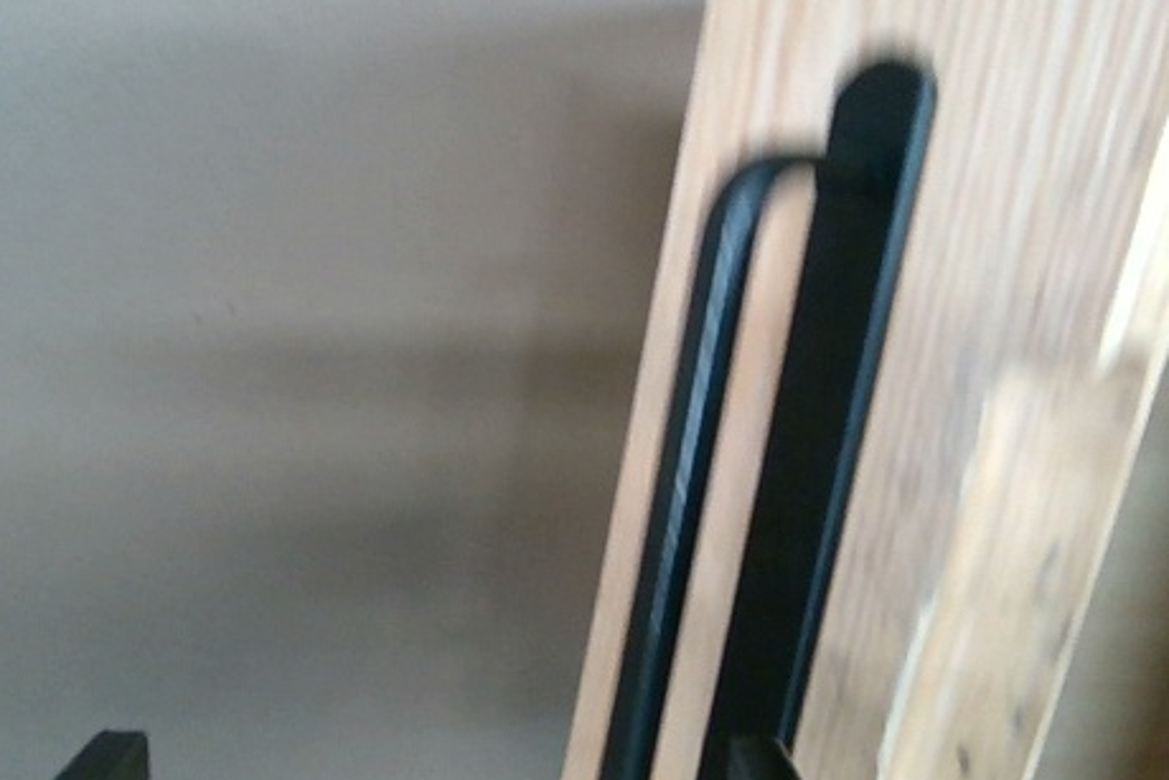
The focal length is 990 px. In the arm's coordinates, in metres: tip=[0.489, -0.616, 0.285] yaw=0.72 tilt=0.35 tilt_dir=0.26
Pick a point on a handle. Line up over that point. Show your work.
Handle: pixel (867, 168)
Going straight down, the gripper lands at: (266, 313)
Error right in the picture ≈ 0.094 m
Error up in the picture ≈ 0.081 m
Picture right, in the arm's axes = (cos(yaw), sin(yaw)) = (cos(0.72), sin(0.72)) = (0.752, 0.659)
Picture up, in the arm's axes = (-sin(yaw), cos(yaw)) = (-0.659, 0.752)
Move = error right × picture right + error up × picture up = 0.094 × (0.752, 0.659) + 0.081 × (-0.659, 0.752) = (0.017, 0.123) m
Target = tip + move = (0.489, -0.616) + (0.017, 0.123) = (0.506, -0.493) m
Distance to move = √(0.017² + 0.123²) = 0.124 m
Lined up before the move (within 0.02 m)? 0.124 ≥ 0.02, so no
